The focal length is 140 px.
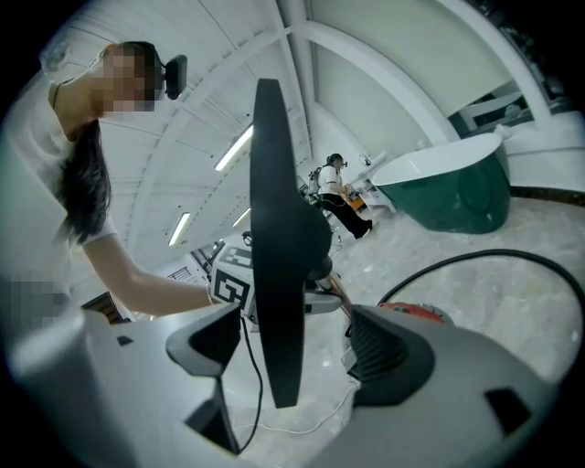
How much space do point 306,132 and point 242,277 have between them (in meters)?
4.524

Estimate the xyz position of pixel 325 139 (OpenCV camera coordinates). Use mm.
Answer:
(825, -2412, 3022)

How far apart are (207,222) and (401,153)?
525.0 cm

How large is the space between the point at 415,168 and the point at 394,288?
118.9cm

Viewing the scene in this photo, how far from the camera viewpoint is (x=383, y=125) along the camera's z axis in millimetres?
1348

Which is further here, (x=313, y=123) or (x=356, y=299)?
(x=313, y=123)

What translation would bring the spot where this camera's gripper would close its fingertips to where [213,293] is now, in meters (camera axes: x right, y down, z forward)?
(-0.105, 0.030, 0.063)

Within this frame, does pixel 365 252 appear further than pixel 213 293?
Yes

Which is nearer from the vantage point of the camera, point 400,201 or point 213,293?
point 213,293

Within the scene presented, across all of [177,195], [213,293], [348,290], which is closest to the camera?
[213,293]

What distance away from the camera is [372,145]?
6.228 feet

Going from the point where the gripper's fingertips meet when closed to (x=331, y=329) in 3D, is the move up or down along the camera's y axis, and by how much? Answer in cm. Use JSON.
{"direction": "down", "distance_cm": 71.4}

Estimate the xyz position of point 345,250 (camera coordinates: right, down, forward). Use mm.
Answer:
(817, 248, 2044)

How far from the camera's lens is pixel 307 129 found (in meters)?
3.307

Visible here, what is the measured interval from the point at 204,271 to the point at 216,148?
28.768 feet

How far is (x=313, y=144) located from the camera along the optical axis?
4118 millimetres

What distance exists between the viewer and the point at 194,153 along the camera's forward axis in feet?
6.028

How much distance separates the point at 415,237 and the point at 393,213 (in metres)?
0.859

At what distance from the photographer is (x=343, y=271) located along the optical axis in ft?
5.349

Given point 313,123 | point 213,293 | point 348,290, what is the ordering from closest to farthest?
point 213,293 → point 348,290 → point 313,123

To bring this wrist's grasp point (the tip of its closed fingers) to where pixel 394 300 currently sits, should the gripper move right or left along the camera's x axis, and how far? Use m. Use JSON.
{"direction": "right", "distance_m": 0.706}

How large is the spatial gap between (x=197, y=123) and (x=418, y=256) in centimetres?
304.4

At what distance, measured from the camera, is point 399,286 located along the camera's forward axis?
806 mm

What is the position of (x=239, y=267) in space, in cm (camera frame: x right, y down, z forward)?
(-6.9, 4.1, 16.6)

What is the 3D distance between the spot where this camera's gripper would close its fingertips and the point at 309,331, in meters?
1.320

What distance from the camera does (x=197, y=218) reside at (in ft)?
11.671

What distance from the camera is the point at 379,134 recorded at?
1.548 meters
